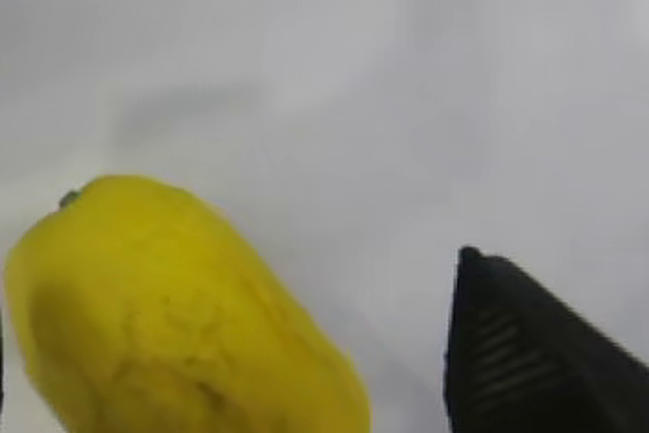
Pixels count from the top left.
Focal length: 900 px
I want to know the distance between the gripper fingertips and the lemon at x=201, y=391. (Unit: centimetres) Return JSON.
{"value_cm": 2.2}
